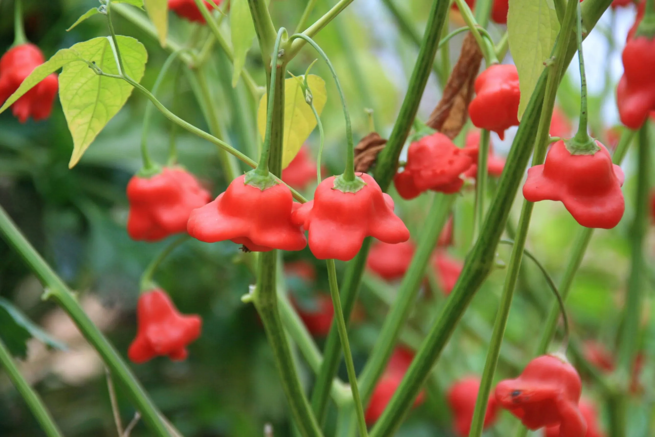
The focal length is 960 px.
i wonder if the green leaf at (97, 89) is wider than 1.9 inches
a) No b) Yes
a
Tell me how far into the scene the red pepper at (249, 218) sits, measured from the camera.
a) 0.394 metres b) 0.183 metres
a
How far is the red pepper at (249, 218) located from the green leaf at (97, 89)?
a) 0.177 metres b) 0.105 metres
b
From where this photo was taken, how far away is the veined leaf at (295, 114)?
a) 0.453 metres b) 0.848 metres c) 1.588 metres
a
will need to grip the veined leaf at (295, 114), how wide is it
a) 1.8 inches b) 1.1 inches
b
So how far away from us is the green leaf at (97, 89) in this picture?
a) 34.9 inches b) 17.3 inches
b
